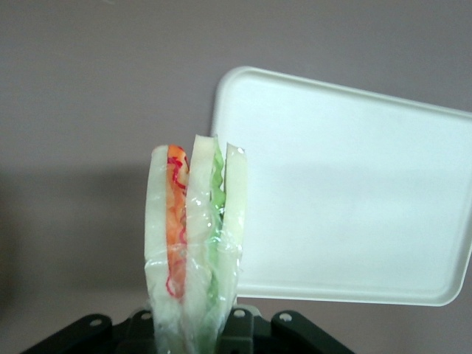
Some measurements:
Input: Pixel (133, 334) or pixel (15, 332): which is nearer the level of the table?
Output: pixel (15, 332)
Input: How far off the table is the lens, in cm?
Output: 33.6
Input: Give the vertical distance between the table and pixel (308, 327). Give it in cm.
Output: 24.5
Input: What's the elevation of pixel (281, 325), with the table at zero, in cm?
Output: 24.2
